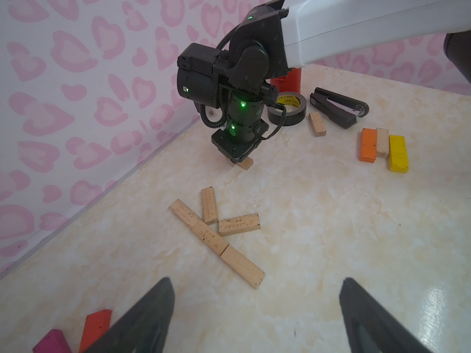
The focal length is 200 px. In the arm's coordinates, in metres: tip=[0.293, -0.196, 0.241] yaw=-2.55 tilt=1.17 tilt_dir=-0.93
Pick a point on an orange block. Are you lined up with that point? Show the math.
Orange block: pixel (367, 156)
Where the gripper would land if lowered straight down: (277, 330)
Offset right in the image ≈ 0.208 m
Offset up in the image ≈ 0.271 m
Image right, in the arm's axes = (cos(yaw), sin(yaw)) = (cos(-2.55), sin(-2.55)) = (-0.830, -0.558)
Image up, in the arm's axes = (-sin(yaw), cos(yaw)) = (0.558, -0.830)
Move = offset right × image right + offset up × image up = 0.208 × (-0.830, -0.558) + 0.271 × (0.558, -0.830) = (-0.021, -0.341) m
Goal = tip + move = (0.293, -0.196) + (-0.021, -0.341) = (0.272, -0.537) m
Distance to move = √((-0.021)² + (-0.341)²) = 0.342 m
Lined up (within 0.02 m)? 0.342 ≥ 0.02, so no
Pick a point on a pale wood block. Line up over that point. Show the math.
Pale wood block: pixel (245, 223)
Where the gripper would land if lowered straight down: (277, 330)
Offset right in the image ≈ -0.047 m
Offset up in the image ≈ 0.146 m
Image right, in the arm's axes = (cos(yaw), sin(yaw)) = (cos(-2.55), sin(-2.55)) = (-0.830, -0.558)
Image up, in the arm's axes = (-sin(yaw), cos(yaw)) = (0.558, -0.830)
Move = offset right × image right + offset up × image up = -0.047 × (-0.830, -0.558) + 0.146 × (0.558, -0.830) = (0.120, -0.095) m
Goal = tip + move = (0.293, -0.196) + (0.120, -0.095) = (0.413, -0.291) m
Distance to move = √(0.120² + (-0.095)²) = 0.153 m
Lined up to begin with (within 0.02 m)? 0.153 ≥ 0.02, so no
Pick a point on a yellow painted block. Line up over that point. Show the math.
Yellow painted block: pixel (399, 153)
Where the gripper would land if lowered straight down: (277, 330)
Offset right in the image ≈ 0.270 m
Offset up in the image ≈ 0.271 m
Image right, in the arm's axes = (cos(yaw), sin(yaw)) = (cos(-2.55), sin(-2.55)) = (-0.830, -0.558)
Image up, in the arm's axes = (-sin(yaw), cos(yaw)) = (0.558, -0.830)
Move = offset right × image right + offset up × image up = 0.270 × (-0.830, -0.558) + 0.271 × (0.558, -0.830) = (-0.073, -0.376) m
Goal = tip + move = (0.293, -0.196) + (-0.073, -0.376) = (0.220, -0.572) m
Distance to move = √((-0.073)² + (-0.376)²) = 0.383 m
Lined up to begin with (within 0.02 m)? 0.383 ≥ 0.02, so no
